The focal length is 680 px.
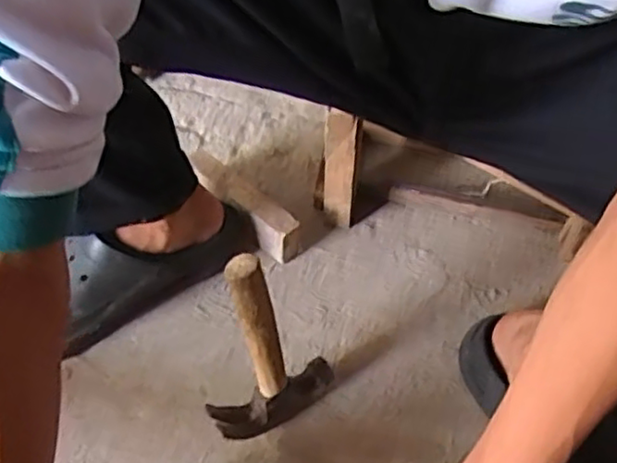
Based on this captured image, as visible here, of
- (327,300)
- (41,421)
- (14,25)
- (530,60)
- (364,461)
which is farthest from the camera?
(327,300)

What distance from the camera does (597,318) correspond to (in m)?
0.387

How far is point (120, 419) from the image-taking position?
2.218 ft

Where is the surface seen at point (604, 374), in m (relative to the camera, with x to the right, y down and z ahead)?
(0.175, 0.084, 0.391)

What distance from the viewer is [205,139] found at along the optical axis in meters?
0.905

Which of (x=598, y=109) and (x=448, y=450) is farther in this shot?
(x=448, y=450)

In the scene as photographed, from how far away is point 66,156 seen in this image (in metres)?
0.318

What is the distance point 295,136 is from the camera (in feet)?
3.006

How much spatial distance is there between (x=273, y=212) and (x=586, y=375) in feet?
1.435

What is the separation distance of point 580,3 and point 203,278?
53.2 centimetres

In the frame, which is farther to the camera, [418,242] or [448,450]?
[418,242]

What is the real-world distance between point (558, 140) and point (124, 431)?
0.483 m

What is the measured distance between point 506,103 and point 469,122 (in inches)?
1.35

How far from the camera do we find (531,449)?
0.426 metres

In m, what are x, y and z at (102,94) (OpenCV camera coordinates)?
(-0.098, -0.065, 0.327)

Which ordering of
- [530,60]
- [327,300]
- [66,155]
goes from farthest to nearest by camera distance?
[327,300] > [530,60] > [66,155]

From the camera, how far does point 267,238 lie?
0.775 meters

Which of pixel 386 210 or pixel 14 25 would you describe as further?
pixel 386 210

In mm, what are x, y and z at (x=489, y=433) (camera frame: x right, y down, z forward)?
(125, 139, 460)

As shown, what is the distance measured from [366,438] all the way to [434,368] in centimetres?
10.5

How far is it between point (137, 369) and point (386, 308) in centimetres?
27.3

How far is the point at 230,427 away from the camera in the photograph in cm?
62.6

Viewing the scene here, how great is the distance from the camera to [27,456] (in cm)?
38.9
